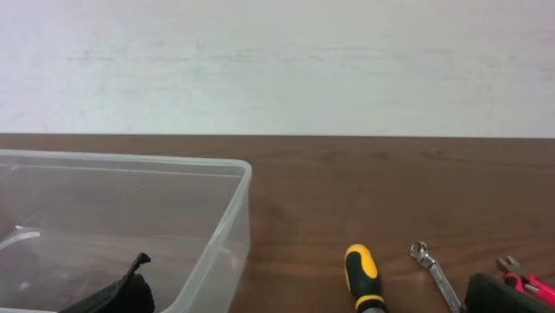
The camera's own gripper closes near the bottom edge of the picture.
is the gripper right of the screwdriver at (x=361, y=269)
no

Horizontal alignment with the container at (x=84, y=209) requires moving which way, left or right?
left

gripper has to go left to reach the metal wrench?
no

Forward gap along the gripper's pointing direction between gripper tips and the screwdriver? (Unit: centimeters)
16 centimetres

